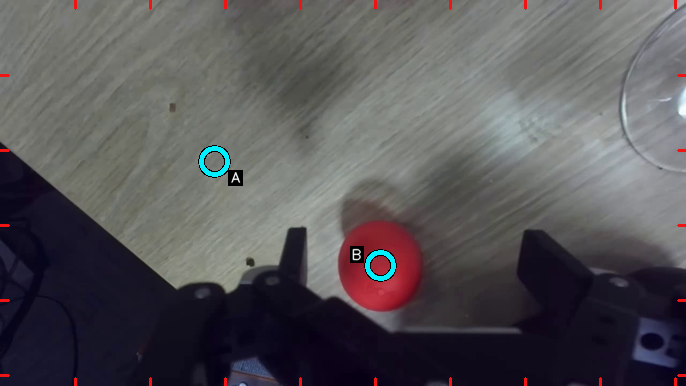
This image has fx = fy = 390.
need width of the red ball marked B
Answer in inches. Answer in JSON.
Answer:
{"result_in": 1.5}
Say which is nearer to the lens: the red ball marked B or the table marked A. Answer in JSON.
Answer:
{"result": "red ball"}
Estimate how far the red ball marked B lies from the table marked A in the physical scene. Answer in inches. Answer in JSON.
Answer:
{"result_in": 3.8}
